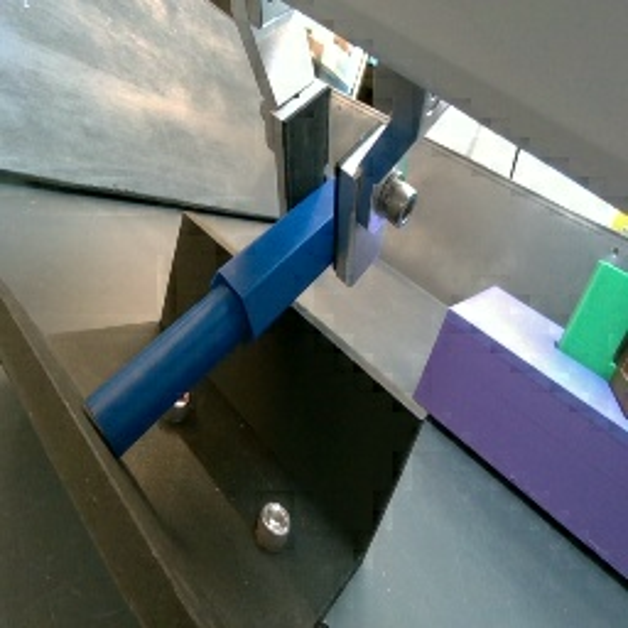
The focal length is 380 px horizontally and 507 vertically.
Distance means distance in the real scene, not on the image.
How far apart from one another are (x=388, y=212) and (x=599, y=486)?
171mm

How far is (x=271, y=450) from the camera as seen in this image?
147 mm

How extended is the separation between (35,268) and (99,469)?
153mm

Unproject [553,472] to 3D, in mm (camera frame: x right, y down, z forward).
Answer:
(133, 64, 204)

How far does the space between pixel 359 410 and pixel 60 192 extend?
0.823 ft

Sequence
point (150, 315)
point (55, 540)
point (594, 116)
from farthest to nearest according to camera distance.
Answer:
point (150, 315), point (55, 540), point (594, 116)

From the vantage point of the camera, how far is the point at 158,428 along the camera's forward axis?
13.2 centimetres

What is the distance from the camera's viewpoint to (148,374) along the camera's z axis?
107 millimetres

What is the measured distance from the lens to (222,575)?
0.102 meters

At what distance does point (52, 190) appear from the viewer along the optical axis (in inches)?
10.38

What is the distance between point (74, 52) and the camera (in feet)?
0.958

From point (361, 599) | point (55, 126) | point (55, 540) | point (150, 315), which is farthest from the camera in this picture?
point (55, 126)

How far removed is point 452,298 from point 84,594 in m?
0.493

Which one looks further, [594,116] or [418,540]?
[418,540]

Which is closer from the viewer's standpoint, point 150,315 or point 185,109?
point 150,315

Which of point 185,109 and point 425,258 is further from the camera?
point 425,258

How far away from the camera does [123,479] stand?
8.8cm

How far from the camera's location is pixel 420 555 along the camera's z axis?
150mm

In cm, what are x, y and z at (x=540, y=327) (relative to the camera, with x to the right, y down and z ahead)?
(20.1, 0.9, 32.7)

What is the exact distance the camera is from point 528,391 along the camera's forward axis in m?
0.208

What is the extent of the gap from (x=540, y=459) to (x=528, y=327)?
0.115 meters

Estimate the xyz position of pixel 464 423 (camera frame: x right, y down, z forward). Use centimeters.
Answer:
(9.4, 4.9, 22.7)

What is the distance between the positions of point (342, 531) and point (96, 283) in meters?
0.155
